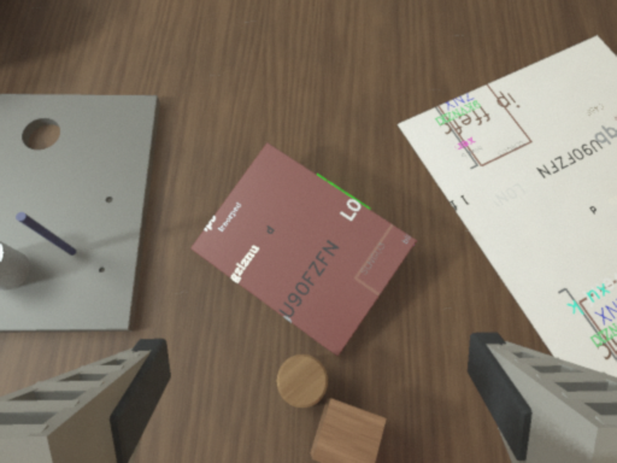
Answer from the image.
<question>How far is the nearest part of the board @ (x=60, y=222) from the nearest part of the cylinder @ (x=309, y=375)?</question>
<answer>4.0 inches</answer>
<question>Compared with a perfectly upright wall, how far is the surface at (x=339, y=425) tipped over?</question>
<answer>90 degrees</answer>
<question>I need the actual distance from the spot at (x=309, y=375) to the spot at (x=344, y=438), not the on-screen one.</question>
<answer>1.5 inches</answer>
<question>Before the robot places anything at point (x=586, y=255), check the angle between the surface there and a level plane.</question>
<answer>0 degrees</answer>
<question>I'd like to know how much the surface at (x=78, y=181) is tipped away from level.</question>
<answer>0 degrees</answer>
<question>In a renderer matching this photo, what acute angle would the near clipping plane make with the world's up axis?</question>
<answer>69 degrees</answer>
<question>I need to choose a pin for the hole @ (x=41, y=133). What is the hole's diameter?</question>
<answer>1.1 inches</answer>
